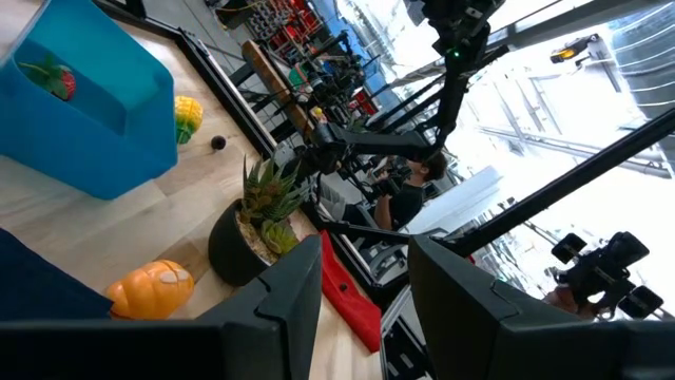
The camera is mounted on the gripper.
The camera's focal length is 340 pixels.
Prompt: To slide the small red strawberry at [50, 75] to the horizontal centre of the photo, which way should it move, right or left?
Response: right

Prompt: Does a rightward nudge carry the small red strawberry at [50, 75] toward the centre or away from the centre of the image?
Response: toward the centre

